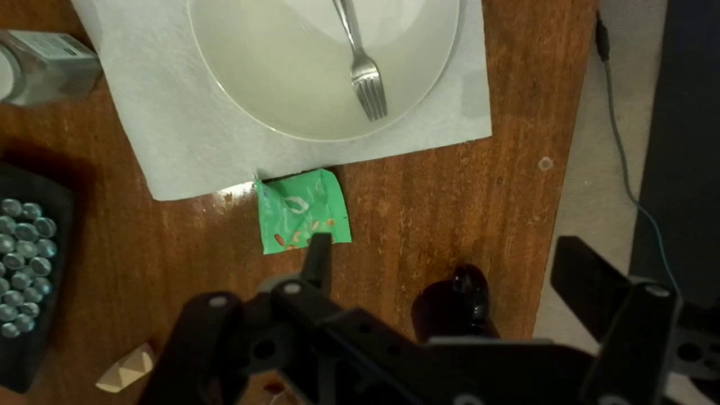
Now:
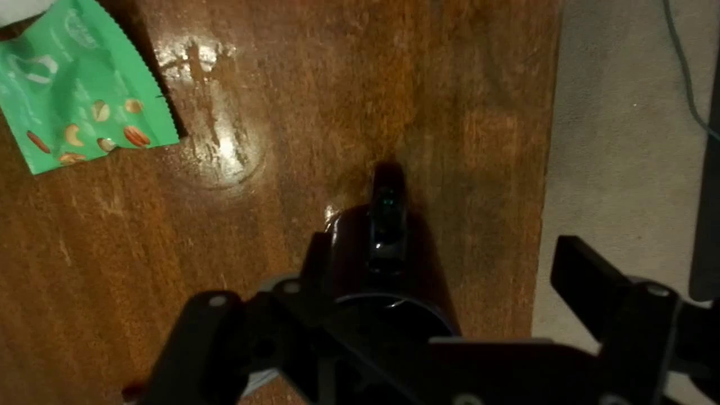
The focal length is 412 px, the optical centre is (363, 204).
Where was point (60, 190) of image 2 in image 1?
[268, 261]
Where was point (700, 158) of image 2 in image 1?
[632, 226]
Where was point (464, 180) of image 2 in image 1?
[501, 271]
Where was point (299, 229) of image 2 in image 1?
[404, 292]
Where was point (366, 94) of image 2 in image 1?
[456, 224]
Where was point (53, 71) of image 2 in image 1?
[305, 208]
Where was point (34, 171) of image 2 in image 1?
[265, 252]
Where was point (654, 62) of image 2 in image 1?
[601, 152]
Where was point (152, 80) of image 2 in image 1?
[344, 209]
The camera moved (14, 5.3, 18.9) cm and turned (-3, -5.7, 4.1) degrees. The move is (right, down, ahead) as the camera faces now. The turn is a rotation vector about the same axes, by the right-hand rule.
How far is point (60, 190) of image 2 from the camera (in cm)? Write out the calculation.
Match in image 1: (268, 261)
Lens distortion: small
With the camera's turn undone = (268, 261) rotated by (3, 5.7, -4.1) degrees = (314, 243)
Parallax in x = 314 - 60 = 254 px
Pixels from centre = 314 - 363 = -49 px
Depth = (focal length * move right - pixels from centre * move ahead) / parallax = (412 * 14 - (-49) * 18.9) / 254 = (5768 - (-926.1)) / 254 = 6694.1 / 254 = 26.4 cm
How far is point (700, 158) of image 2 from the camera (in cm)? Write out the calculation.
Match in image 1: (632, 226)
Lens distortion: small
With the camera's turn undone = (632, 226) rotated by (3, 5.7, -4.1) degrees = (695, 183)
Parallax in y = 183 - 158 = 25 px
Pixels from centre = 183 - 204 = -21 px
Depth = (focal length * move down - pixels from centre * move ahead) / parallax = (412 * 5.3 - (-21) * 18.9) / 25 = (2183.6 - (-396.9)) / 25 = 2580.5 / 25 = 103.2 cm
